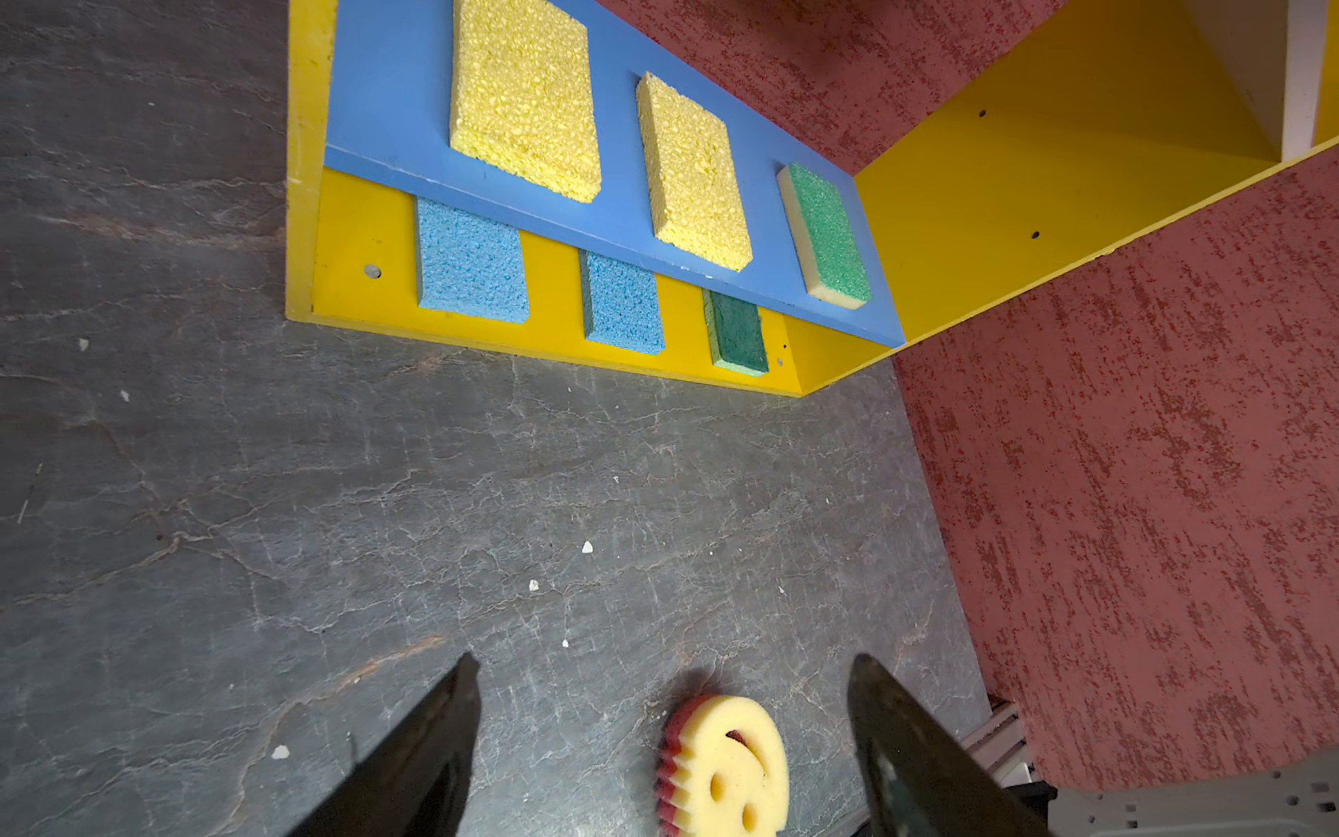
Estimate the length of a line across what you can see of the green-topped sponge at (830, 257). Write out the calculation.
True size ≈ 12.2 cm
Endpoints: (806, 168), (844, 308)
Size in pixels = √((844 − 806)² + (308 − 168)²) = 145 px
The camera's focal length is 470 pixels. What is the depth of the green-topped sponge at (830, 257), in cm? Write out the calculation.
Depth = focal length × true size / size in pixels = 470 × 12.2 / 145 = 39.5 cm
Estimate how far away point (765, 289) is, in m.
0.35
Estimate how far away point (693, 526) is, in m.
0.43
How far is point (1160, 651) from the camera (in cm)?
56.4
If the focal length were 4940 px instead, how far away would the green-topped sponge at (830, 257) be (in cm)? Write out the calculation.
Depth = focal length × true size / size in pixels = 4940 × 12.2 / 145 = 415.6 cm
